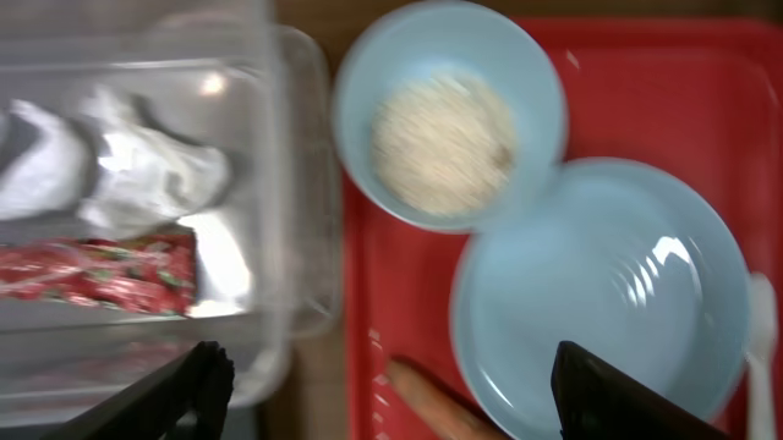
Suppose a toss meant for the rice hit the red wrapper instead. Did it go wide to the right or left of the target, as seen by the camera? -> left
If this photo is mirrored horizontally, which side of the rice will the red wrapper be on, right or left? -> right
If someone viewed this photo upside down, would the rice look higher than the red wrapper to them? -> no
